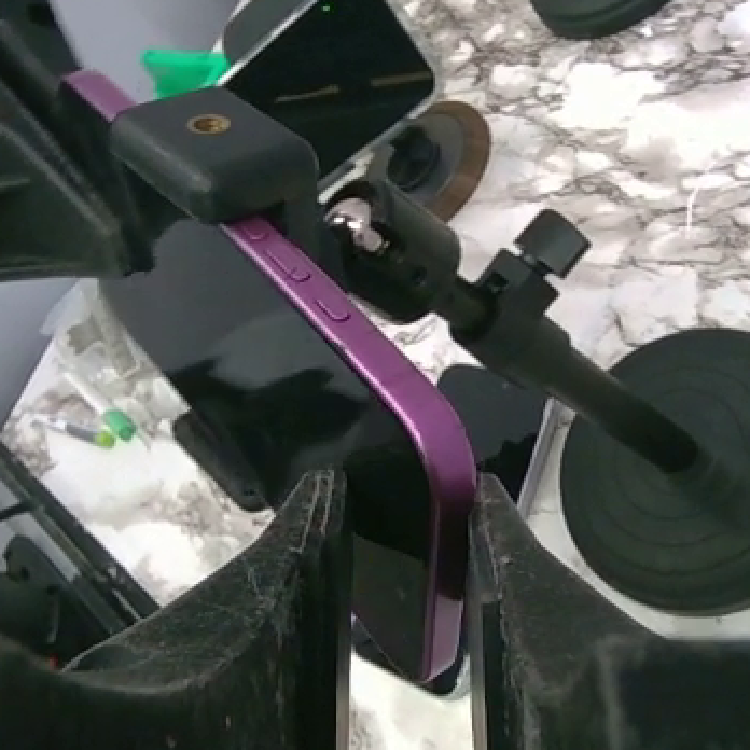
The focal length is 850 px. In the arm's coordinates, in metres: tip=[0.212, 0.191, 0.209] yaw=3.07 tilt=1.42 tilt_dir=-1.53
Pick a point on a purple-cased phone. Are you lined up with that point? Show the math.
Purple-cased phone: pixel (421, 408)
Where the gripper would land if lowered straight down: (411, 494)
Offset right in the image ≈ 0.019 m
Offset up in the image ≈ 0.002 m
Image right, in the arm's axes = (cos(yaw), sin(yaw)) = (cos(3.07), sin(3.07)) = (-0.997, 0.072)
Image up, in the arm's axes = (-sin(yaw), cos(yaw)) = (-0.072, -0.997)
Move = offset right · image right + offset up · image up = 0.019 · (-0.997, 0.072) + 0.002 · (-0.072, -0.997) = (-0.019, -0.001) m
Goal = tip + move = (0.212, 0.191) + (-0.019, -0.001) = (0.193, 0.190) m
Length of the move = √((-0.019)² + (-0.001)²) = 0.019 m
Lined up (within 0.02 m)? 0.019 < 0.02, so yes
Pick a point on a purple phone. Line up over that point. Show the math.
Purple phone: pixel (257, 339)
Where the gripper would land if lowered straight down: (411, 494)
Offset right in the image ≈ -0.021 m
Offset up in the image ≈ 0.030 m
Image right, in the arm's axes = (cos(yaw), sin(yaw)) = (cos(3.07), sin(3.07)) = (-0.997, 0.072)
Image up, in the arm's axes = (-sin(yaw), cos(yaw)) = (-0.072, -0.997)
Move = offset right · image right + offset up · image up = -0.021 · (-0.997, 0.072) + 0.030 · (-0.072, -0.997) = (0.019, -0.031) m
Goal = tip + move = (0.212, 0.191) + (0.019, -0.031) = (0.231, 0.160) m
Length of the move = √(0.019² + (-0.031)²) = 0.036 m
Already lined up (within 0.02 m)? 0.036 ≥ 0.02, so no
